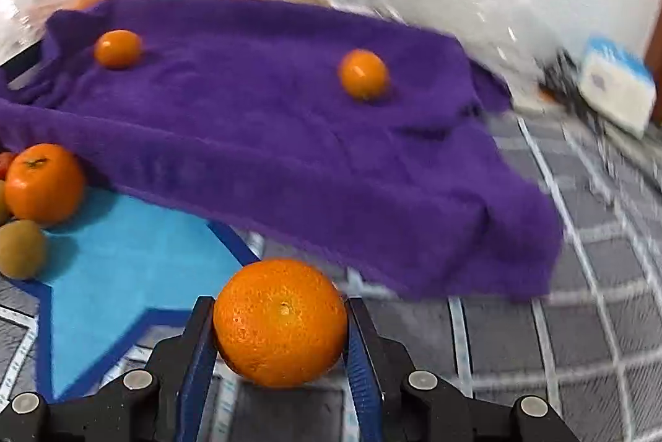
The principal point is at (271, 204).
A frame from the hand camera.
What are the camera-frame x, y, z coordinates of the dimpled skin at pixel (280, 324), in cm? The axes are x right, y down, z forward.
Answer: 0.0, 3.0, 9.6
